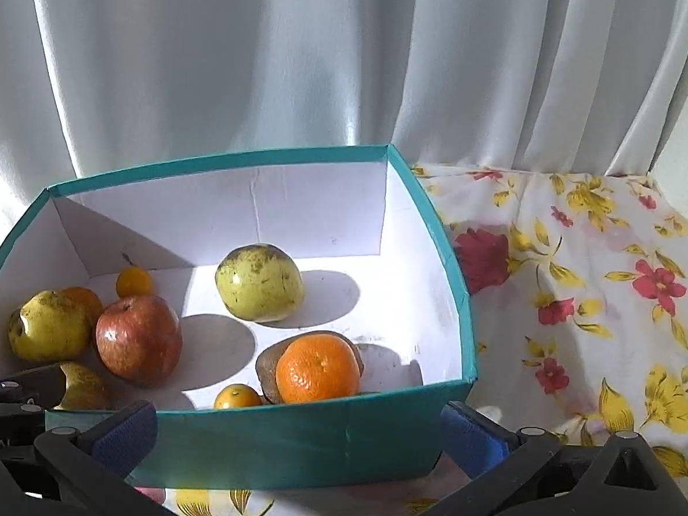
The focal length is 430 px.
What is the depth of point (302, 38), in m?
0.341
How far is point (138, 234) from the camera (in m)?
0.350
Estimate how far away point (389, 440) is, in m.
0.191
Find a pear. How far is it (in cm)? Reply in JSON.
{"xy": [50, 329], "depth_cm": 24.7}
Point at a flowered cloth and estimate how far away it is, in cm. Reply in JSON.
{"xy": [611, 319], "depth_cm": 29.8}
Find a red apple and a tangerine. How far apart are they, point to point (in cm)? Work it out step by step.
Red apple: pixel (137, 335), depth ≈ 26.1 cm
Tangerine: pixel (318, 366), depth ≈ 22.0 cm
Gap across the image ≈ 11.2 cm
Depth gap = 26.1 - 22.0 = 4.1 cm
Straight-line distance = √(gap across the image² + depth gap²) = √(11.2² + 4.1²) = 11.9 cm
